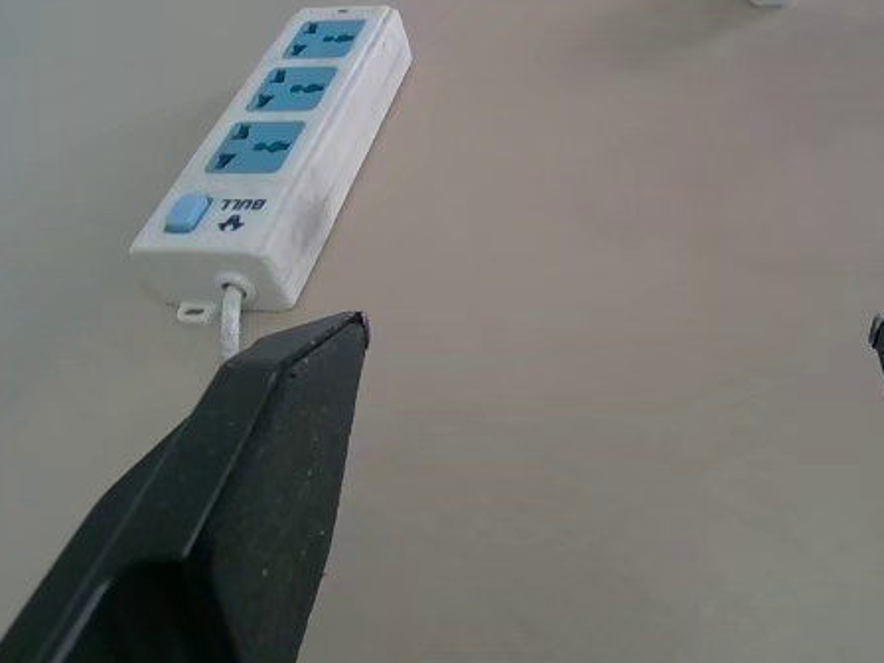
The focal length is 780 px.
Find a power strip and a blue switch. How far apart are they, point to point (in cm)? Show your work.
Power strip: at (243, 220), depth ≈ 27.7 cm
Blue switch: at (192, 208), depth ≈ 28.2 cm
Difference across the image ≈ 2.1 cm
Depth difference = 28.2 − 27.7 = 0.5 cm
Straight-line distance = √(difference across the image² + depth difference²) = √(2.1² + 0.5²) = 2.2 cm
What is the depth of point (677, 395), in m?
0.250
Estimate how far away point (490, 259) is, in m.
0.301
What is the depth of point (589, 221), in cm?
30.8
